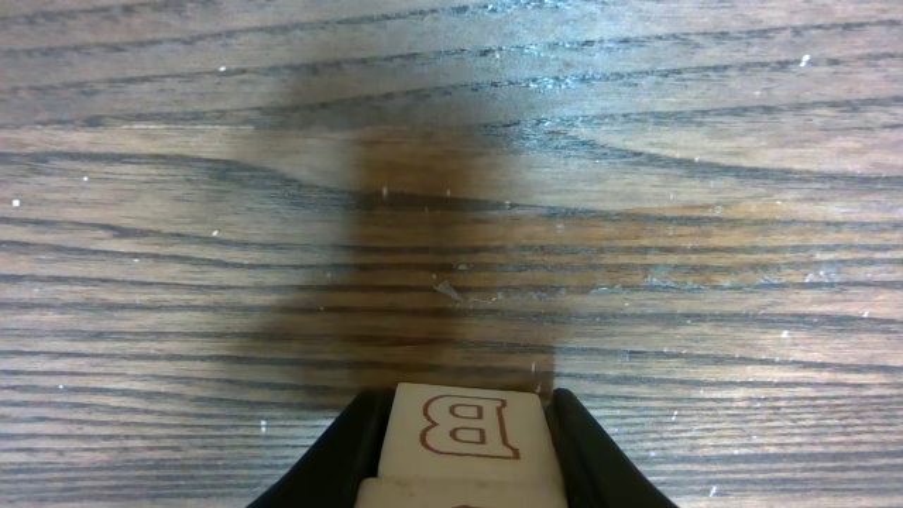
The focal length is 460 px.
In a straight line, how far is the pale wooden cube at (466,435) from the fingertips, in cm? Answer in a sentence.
Right now, the pale wooden cube at (466,435) is 1.3 cm from the gripper tips.
